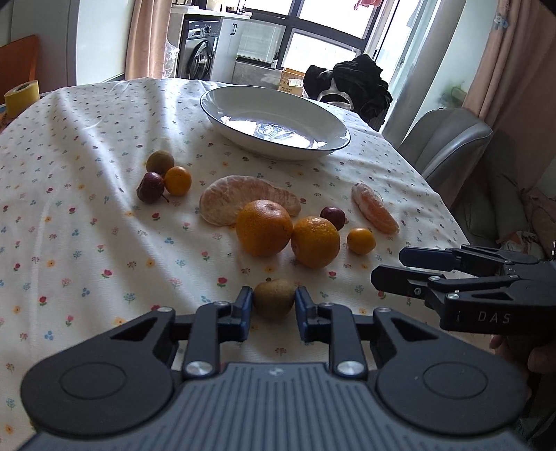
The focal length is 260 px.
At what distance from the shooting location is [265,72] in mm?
2453

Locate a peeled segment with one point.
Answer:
(375, 207)

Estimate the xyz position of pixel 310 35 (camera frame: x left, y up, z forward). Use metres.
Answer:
(-0.379, 2.076, 2.134)

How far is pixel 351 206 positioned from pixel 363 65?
1177 mm

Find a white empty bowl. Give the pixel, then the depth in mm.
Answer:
[274,121], 373 mm

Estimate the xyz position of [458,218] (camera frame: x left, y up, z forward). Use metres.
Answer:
(-0.988, 0.071, 1.136)

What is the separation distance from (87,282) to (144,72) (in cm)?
123.7

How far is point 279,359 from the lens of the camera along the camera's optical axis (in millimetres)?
146

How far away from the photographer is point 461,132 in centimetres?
86.1

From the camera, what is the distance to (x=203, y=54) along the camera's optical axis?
1.550 m

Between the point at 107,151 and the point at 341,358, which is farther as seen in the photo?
the point at 107,151

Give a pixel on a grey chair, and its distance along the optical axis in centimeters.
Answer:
(451, 146), 77.3 centimeters

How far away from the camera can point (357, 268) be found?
216 mm

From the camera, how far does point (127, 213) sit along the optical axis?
7.09 inches

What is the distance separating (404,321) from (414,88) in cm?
138.9

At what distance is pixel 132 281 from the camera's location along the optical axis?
0.506ft

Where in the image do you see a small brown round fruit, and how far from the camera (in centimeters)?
[274,297], 15.6 centimeters

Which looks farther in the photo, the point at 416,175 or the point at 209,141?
the point at 416,175

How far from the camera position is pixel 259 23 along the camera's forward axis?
6.907 feet

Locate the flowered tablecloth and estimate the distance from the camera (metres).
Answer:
[87,226], 0.170 metres

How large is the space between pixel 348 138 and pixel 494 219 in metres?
1.256

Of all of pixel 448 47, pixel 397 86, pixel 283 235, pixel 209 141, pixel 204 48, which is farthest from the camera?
pixel 204 48
